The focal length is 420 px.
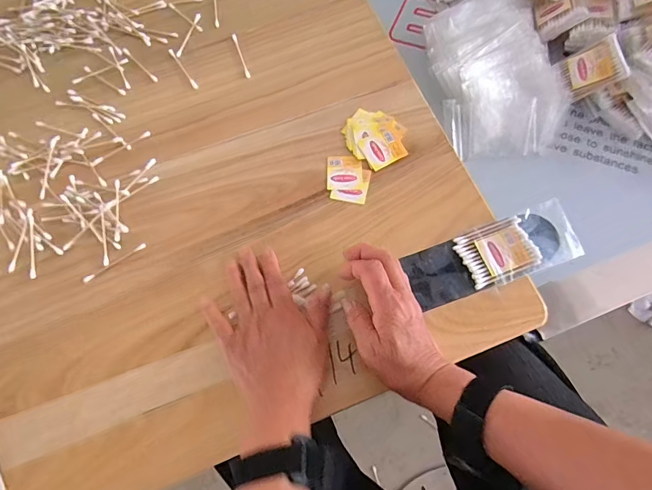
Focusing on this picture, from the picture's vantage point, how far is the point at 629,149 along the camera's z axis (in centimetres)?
51.7

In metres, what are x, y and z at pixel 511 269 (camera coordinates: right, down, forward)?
(0.187, 0.025, 0.418)

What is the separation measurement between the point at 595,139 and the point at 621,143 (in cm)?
3.0

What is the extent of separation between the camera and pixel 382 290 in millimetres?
356

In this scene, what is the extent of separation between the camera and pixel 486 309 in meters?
0.41

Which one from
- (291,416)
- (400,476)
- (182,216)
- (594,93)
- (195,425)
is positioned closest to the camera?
(291,416)

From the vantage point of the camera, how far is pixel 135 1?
0.56m

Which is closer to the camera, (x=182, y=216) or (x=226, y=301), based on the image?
(x=226, y=301)

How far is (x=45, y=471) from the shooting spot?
38.8 centimetres

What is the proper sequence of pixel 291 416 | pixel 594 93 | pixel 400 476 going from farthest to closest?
pixel 400 476 → pixel 594 93 → pixel 291 416

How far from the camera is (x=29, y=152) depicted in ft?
1.62

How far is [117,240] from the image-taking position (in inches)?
17.93

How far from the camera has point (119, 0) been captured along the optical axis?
566 mm

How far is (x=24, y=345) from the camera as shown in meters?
0.43

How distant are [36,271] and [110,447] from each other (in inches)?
7.92

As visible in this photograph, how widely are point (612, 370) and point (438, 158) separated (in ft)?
2.38

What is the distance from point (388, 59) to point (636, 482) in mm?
459

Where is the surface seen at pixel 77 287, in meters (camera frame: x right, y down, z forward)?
(-0.260, 0.044, 0.442)

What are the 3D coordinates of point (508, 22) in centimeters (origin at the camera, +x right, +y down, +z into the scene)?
(23.7, -28.9, 53.6)

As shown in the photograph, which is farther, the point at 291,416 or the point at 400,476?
the point at 400,476

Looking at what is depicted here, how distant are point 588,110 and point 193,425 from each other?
1.921 feet

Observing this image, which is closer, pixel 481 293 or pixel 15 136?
pixel 481 293

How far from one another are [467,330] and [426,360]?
0.08 metres
